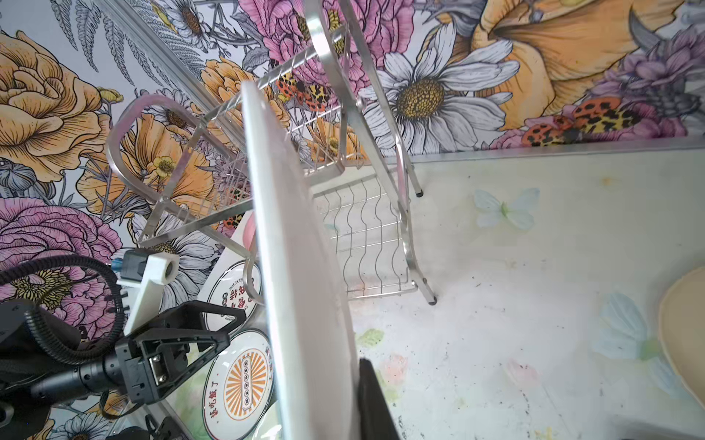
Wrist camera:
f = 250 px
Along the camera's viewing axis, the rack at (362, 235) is 57.0 cm out.
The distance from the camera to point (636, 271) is 32.7 cm.
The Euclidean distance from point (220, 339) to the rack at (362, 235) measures 36.1 cm.
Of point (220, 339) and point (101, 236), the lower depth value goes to point (220, 339).
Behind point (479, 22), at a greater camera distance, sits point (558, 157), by 7.7 cm.
